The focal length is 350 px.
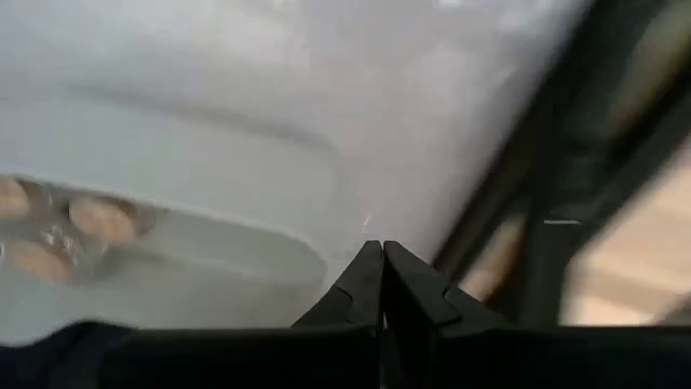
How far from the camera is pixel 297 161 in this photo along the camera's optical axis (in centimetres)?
22.2

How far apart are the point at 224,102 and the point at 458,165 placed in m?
0.14

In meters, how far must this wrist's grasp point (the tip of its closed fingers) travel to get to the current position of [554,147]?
0.09

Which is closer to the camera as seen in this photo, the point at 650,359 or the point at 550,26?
the point at 650,359

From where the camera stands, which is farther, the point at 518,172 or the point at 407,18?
the point at 518,172

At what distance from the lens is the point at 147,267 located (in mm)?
251

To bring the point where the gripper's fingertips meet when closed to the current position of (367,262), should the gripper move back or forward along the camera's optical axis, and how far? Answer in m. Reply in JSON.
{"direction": "back", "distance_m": 0.021}

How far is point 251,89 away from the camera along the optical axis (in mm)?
192

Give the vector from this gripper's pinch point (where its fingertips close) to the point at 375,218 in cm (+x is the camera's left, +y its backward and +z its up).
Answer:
(-0.6, -13.3, 0.3)

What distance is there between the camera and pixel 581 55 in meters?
0.15

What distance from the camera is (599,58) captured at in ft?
0.47

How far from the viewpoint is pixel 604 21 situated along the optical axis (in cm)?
13.9

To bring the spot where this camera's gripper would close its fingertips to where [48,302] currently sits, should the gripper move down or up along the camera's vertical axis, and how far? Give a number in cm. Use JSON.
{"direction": "down", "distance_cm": 4.9}

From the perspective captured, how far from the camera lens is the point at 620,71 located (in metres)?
0.14

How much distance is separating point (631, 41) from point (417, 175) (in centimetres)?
11.6

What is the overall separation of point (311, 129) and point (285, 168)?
3.3 cm

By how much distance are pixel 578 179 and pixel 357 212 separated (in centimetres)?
12.9

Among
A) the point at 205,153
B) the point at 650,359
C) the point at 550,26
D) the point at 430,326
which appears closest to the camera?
the point at 650,359

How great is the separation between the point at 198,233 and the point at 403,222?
5.88 inches

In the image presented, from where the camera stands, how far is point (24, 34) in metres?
0.18

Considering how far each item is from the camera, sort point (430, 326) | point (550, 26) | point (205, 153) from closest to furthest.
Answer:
point (430, 326)
point (550, 26)
point (205, 153)

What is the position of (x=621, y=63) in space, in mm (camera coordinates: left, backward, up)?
(-110, -141, 54)

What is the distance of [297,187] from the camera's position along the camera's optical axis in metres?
0.23

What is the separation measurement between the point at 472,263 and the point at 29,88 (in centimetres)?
28.8

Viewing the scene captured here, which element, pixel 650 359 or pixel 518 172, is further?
pixel 518 172

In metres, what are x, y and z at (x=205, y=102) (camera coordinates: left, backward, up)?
(0.083, -0.199, 0.053)

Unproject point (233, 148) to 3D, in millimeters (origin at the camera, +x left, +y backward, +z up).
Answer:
(72, -215, 29)
